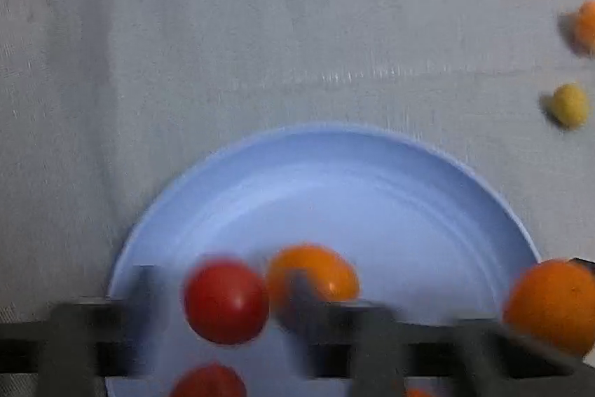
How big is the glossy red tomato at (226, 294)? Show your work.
Real size: about 3.9 cm
Opposite edges: (226, 257), (226, 346)
Size in the image = 346 - 257 = 89 px
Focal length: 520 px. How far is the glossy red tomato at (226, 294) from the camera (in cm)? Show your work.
Distance from the camera = focal length * real size / size in the image = 520 * 3.9 / 89 = 22.8 cm
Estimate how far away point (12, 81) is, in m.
0.210
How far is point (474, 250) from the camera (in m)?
0.233
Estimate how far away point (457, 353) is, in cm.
8.2
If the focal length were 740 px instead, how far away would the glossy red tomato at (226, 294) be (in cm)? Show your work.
Distance from the camera = focal length * real size / size in the image = 740 * 3.9 / 89 = 32.4 cm
